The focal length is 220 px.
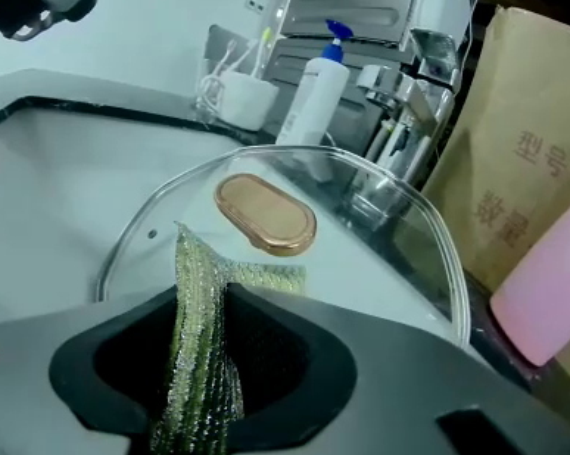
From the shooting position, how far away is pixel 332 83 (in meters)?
0.252

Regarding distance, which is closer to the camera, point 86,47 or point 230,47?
point 230,47

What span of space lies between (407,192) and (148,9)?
7.153 feet

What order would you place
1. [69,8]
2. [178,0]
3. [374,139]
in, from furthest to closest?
[178,0]
[374,139]
[69,8]

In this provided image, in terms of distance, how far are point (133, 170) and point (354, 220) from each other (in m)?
0.270

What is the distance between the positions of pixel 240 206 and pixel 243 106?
0.268 m

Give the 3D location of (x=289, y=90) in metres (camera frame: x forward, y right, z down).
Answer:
(0.690, 0.038, -0.466)

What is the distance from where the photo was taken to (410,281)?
0.198 meters

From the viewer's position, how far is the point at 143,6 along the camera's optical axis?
0.956m

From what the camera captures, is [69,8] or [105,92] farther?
[105,92]

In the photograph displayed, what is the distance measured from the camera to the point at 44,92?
129mm

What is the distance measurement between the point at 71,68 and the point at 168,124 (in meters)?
1.907

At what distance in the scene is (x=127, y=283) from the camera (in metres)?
0.186

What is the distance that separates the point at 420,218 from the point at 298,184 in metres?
0.135

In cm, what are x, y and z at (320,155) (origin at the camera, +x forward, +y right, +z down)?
(27.0, 4.6, -8.6)

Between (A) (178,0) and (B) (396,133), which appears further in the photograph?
(A) (178,0)

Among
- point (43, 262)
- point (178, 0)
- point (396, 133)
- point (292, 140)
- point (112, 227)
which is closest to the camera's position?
point (43, 262)

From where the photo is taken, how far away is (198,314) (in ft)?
0.327

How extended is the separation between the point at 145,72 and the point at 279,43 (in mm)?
1453

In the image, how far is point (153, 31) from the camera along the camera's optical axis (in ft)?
3.745

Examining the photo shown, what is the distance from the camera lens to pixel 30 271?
11.1 cm

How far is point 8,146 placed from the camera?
96 mm

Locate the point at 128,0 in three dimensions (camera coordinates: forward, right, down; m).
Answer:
(0.853, -1.103, -1.751)
